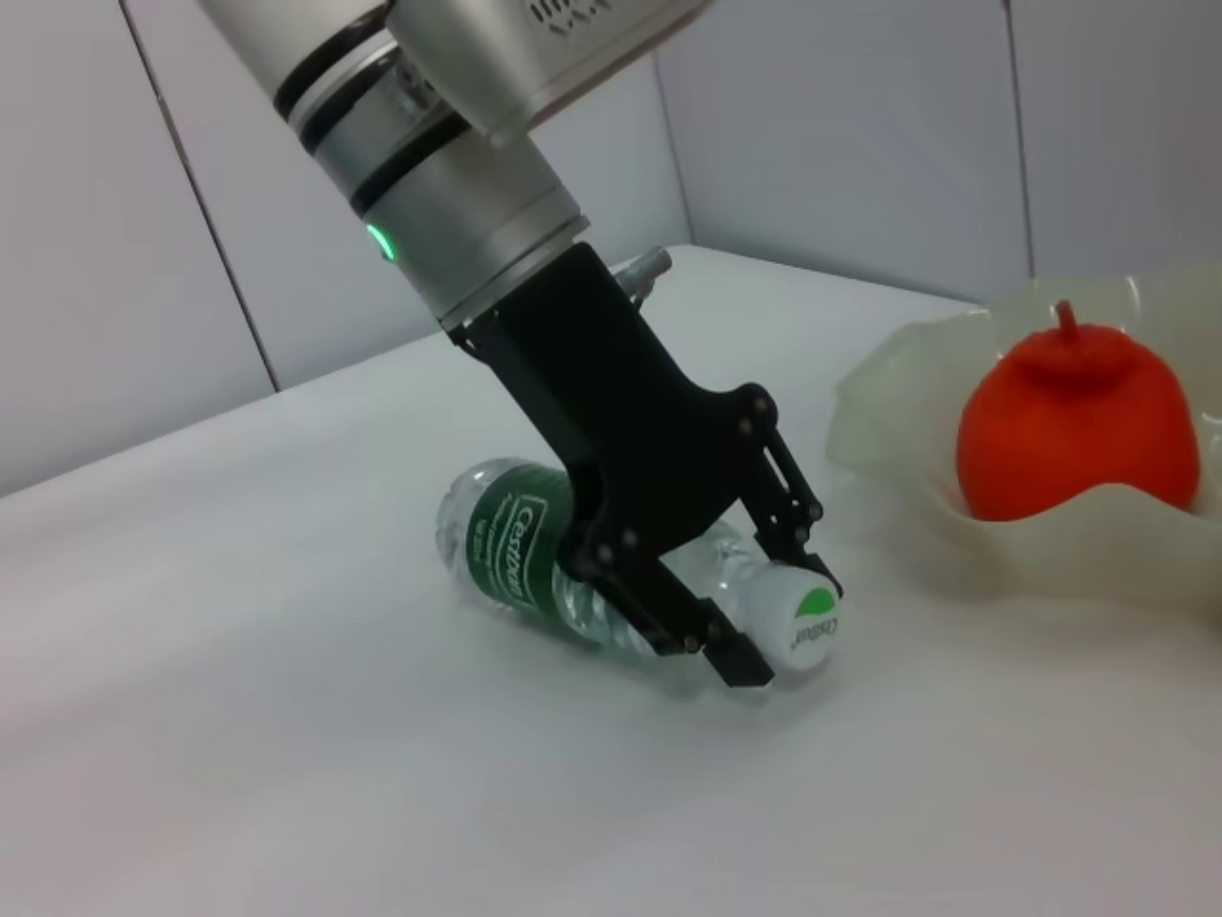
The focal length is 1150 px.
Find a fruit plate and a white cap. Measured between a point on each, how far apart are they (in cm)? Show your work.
Fruit plate: pixel (1114, 543), depth ~ 36.4 cm
White cap: pixel (791, 606), depth ~ 36.9 cm
Offset in the image plane ~ 10.2 cm
Depth offset = 36.9 - 36.4 = 0.5 cm
Total distance = sqrt(offset in the image plane**2 + depth offset**2) = sqrt(10.2**2 + 0.5**2) = 10.2 cm
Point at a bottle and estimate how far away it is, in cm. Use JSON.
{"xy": [503, 516], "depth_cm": 43.8}
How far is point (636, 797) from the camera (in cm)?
36.7
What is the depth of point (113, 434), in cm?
82.9
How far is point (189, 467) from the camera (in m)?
0.747
